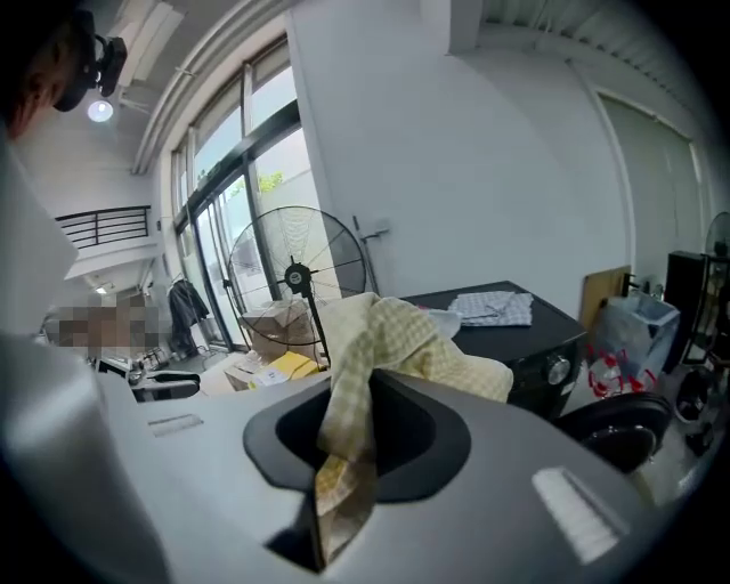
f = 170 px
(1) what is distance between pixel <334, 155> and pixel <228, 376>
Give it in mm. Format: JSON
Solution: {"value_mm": 1789}
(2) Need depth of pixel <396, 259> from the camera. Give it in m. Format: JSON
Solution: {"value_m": 1.033}
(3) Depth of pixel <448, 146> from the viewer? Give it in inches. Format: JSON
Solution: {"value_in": 29.7}
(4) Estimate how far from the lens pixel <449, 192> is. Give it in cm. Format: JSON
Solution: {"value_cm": 83.2}
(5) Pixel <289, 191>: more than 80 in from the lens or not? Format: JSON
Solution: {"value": false}
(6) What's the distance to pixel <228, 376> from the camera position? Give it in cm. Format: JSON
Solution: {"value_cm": 107.3}
